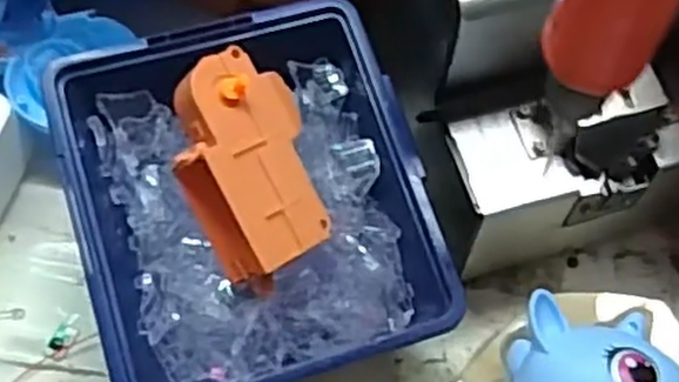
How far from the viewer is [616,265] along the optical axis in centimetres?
42.1

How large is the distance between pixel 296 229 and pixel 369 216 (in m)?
0.036

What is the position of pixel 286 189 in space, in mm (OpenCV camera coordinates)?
(-23, 0, 365)

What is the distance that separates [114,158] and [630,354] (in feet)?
0.787

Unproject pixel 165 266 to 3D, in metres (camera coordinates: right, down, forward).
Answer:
(-0.078, 0.034, 0.380)

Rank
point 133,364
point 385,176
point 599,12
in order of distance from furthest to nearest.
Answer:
1. point 385,176
2. point 133,364
3. point 599,12

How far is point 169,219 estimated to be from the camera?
0.384 metres

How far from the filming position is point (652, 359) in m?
0.309

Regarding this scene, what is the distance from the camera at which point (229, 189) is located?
347 millimetres

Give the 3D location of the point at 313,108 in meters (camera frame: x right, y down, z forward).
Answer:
(-0.012, -0.039, 0.399)

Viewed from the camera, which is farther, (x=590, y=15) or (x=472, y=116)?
(x=472, y=116)

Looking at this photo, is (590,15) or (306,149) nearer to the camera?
(590,15)

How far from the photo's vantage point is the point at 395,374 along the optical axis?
0.389m

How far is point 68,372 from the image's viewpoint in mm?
389

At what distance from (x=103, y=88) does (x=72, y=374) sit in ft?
0.427

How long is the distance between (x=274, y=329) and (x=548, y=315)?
121 millimetres

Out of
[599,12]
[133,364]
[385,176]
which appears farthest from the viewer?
[385,176]

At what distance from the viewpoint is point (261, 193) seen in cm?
35.7

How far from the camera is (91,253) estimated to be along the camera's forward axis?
1.142ft

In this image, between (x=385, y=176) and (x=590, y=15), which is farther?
(x=385, y=176)

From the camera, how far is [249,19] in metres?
0.389

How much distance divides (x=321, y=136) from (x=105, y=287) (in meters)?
0.119
